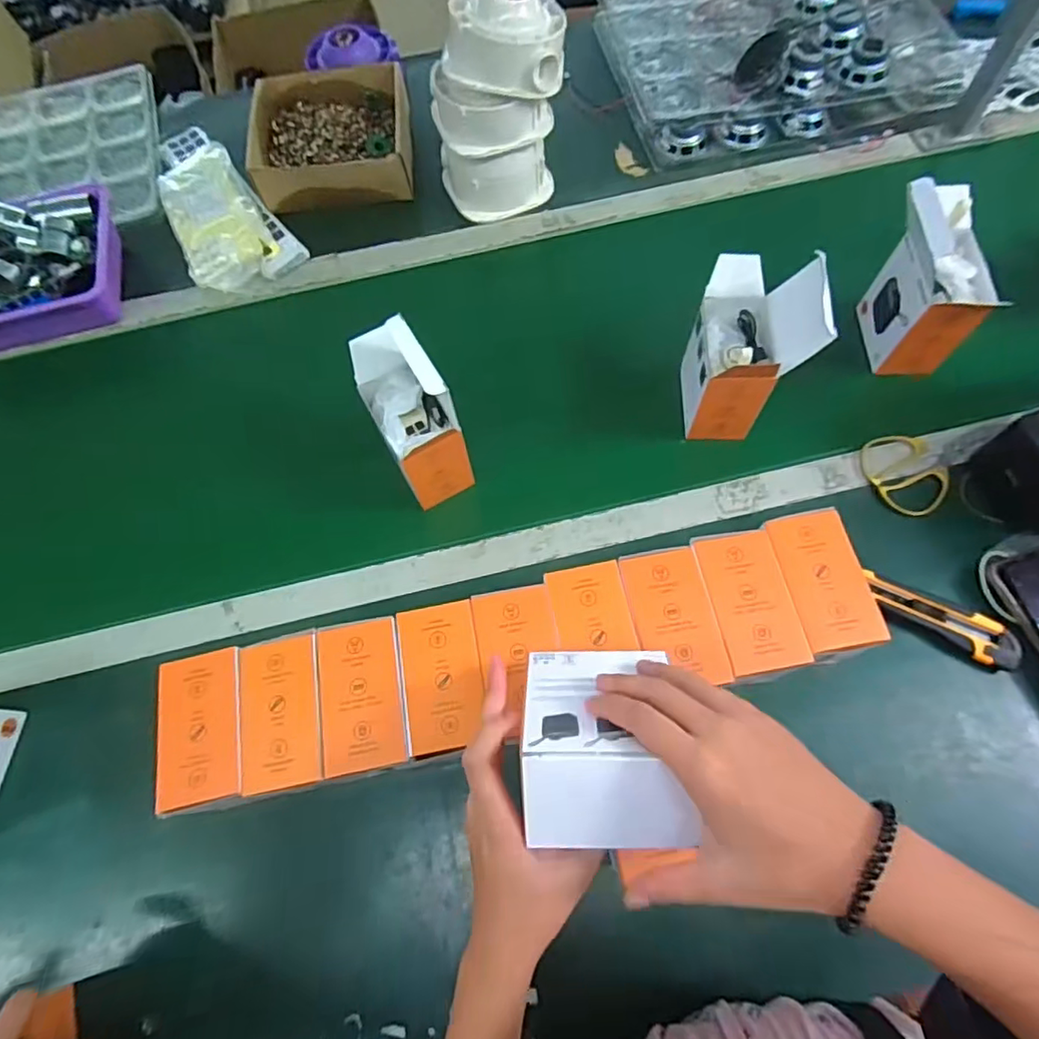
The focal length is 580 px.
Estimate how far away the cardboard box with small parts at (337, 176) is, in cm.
80.2
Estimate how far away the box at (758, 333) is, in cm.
57.6
